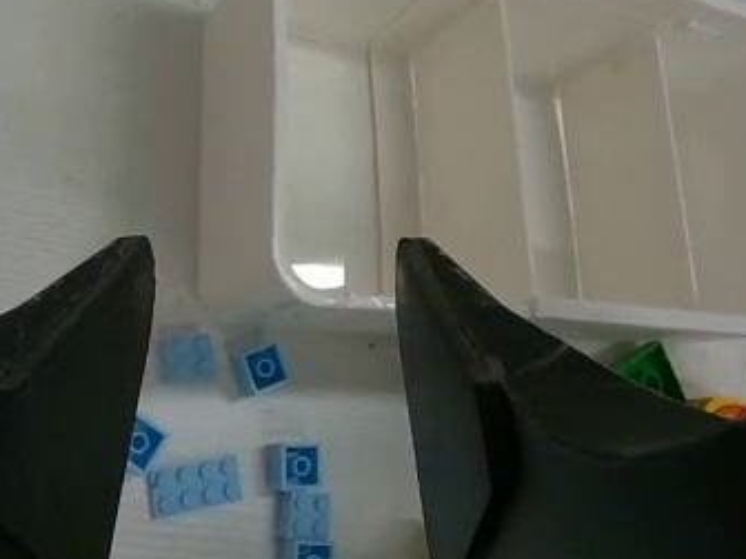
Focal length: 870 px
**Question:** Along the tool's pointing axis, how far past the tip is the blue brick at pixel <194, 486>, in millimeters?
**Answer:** 18 millimeters

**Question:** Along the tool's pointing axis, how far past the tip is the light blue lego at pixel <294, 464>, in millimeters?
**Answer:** 28 millimeters

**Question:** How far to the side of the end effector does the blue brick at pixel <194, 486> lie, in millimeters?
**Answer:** 37 millimeters left

